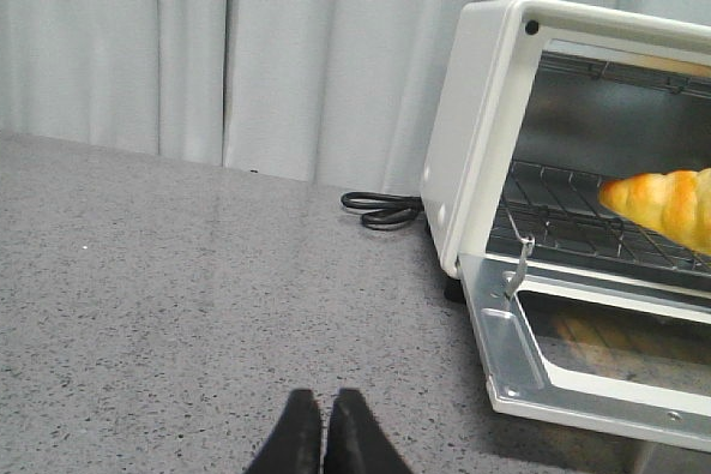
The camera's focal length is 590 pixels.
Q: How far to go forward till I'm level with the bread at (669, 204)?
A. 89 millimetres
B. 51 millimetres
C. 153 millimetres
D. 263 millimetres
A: D.
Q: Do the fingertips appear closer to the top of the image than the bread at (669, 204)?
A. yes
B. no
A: B.
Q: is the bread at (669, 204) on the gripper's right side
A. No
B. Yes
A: B.
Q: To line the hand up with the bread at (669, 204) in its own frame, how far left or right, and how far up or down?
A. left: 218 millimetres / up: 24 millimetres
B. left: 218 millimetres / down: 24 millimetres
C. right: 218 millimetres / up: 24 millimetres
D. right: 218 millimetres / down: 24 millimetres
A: D.
